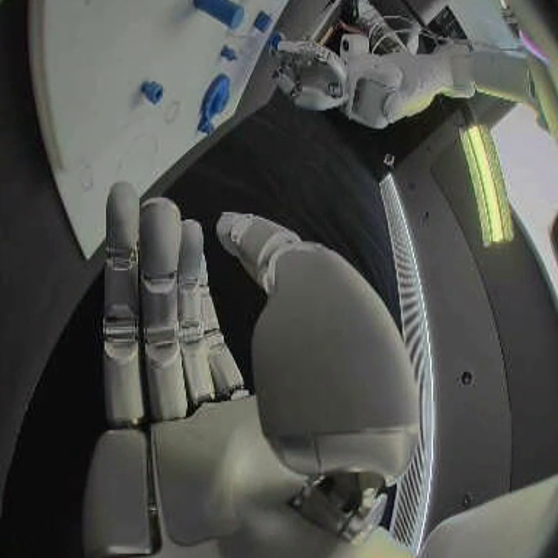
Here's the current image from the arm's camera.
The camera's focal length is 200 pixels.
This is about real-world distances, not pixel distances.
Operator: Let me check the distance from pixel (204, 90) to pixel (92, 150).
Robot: 0.178 metres
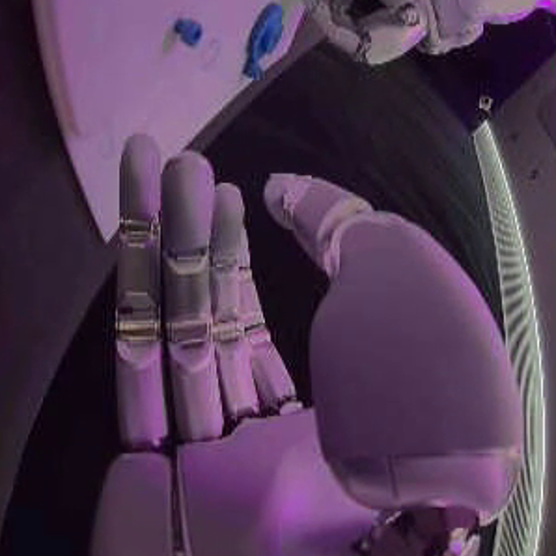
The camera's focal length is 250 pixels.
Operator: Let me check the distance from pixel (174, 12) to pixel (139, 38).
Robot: 0.030 metres
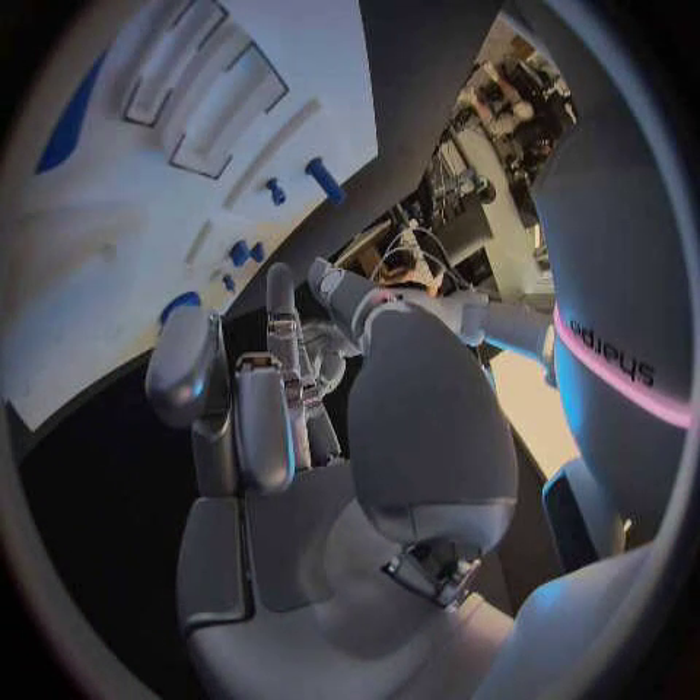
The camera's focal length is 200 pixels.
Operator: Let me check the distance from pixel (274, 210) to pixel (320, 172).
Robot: 0.072 metres
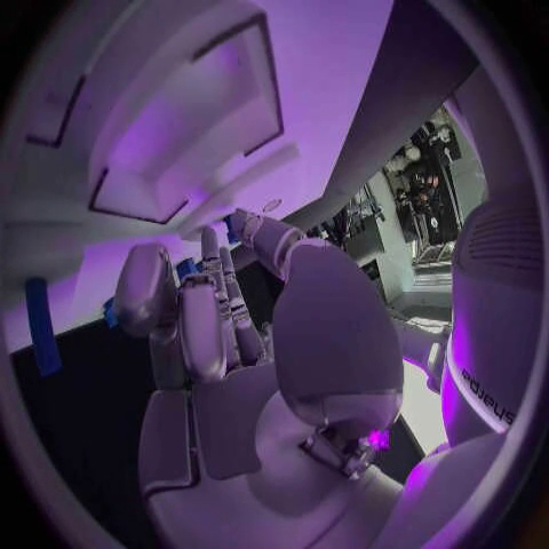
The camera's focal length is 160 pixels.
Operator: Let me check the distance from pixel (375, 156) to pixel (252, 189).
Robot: 0.205 metres
